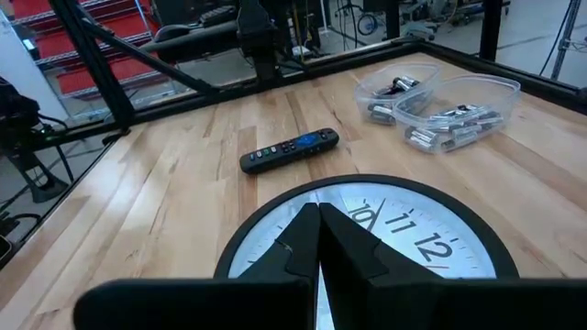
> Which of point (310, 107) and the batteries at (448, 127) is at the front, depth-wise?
the batteries at (448, 127)
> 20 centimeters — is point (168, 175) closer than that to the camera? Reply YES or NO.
NO
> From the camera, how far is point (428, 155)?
35.5 centimeters
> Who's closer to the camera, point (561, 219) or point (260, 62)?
point (561, 219)
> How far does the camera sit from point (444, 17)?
335.3 centimeters
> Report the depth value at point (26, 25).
305.9 centimeters
